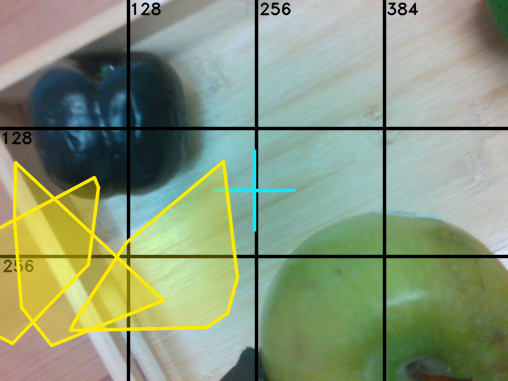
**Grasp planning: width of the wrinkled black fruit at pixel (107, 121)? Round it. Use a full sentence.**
The estimated width of the wrinkled black fruit at pixel (107, 121) is 6 cm.

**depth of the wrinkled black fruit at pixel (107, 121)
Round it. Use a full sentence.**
The wrinkled black fruit at pixel (107, 121) appears at a camera distance of 17 cm.

